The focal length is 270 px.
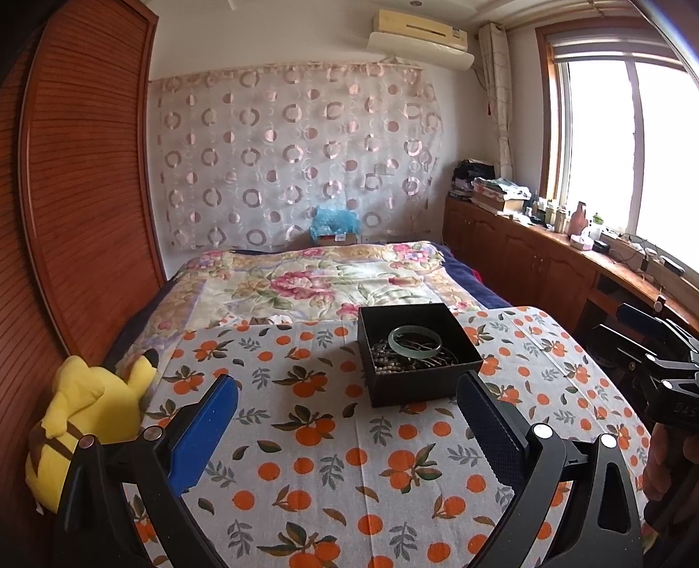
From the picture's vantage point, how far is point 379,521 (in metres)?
0.166

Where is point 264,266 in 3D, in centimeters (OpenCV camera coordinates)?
(-42.4, -8.9, 132.9)

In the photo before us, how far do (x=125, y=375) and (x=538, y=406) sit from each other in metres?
0.876

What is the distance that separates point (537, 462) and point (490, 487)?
222mm

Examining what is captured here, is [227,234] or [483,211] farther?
[227,234]

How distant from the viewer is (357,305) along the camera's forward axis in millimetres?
1016

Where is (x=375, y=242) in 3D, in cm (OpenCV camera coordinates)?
(21.3, -34.4, 223.0)

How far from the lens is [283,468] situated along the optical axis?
0.697 feet

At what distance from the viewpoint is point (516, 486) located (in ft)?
0.164

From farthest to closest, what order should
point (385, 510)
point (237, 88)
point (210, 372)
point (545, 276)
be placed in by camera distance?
point (237, 88) > point (545, 276) > point (210, 372) > point (385, 510)

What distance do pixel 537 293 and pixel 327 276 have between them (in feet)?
3.932

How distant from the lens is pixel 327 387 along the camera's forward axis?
12.25 inches

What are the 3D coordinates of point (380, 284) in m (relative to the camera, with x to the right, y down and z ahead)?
(0.135, 0.002, 1.177)

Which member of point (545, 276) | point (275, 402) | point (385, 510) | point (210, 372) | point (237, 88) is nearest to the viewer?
point (385, 510)

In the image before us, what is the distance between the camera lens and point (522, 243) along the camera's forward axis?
142.1cm

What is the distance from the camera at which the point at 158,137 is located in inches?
59.14

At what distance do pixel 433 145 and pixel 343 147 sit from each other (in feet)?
2.419

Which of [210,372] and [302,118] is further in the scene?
[302,118]

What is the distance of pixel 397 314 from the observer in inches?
14.66

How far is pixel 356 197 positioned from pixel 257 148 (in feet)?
2.853

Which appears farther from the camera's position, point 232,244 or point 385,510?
point 232,244

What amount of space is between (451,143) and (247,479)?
2.483m

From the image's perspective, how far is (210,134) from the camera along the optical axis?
5.332 ft
